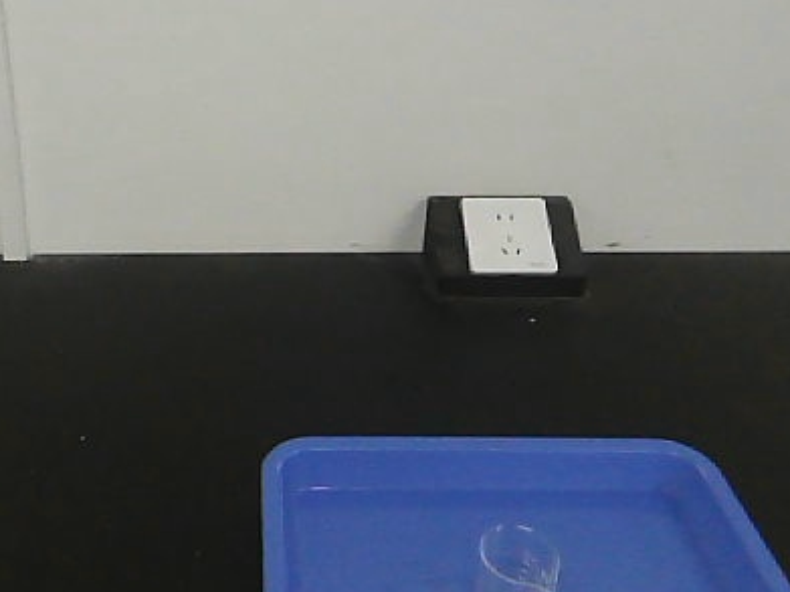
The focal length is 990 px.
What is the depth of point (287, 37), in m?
0.971
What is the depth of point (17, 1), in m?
0.949
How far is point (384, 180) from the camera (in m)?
1.035
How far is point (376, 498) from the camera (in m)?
0.741
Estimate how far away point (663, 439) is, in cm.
75.2
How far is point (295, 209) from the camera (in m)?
1.046
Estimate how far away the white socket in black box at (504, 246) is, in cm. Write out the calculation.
Edges: (504, 194), (504, 298)
Real size ≈ 11.0 cm
Size in the image = 298 - 194 = 104 px
Depth = focal length * real size / size in the image = 990 * 11.0 / 104 = 104.7 cm
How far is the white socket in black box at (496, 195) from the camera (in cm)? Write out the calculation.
Edges: (427, 196), (564, 194)
Real size ≈ 14.3 cm
Size in the image = sqrt((564 - 427)^2 + (196 - 194)^2) = 137 px
Depth = focal length * real size / size in the image = 990 * 14.3 / 137 = 103.3 cm
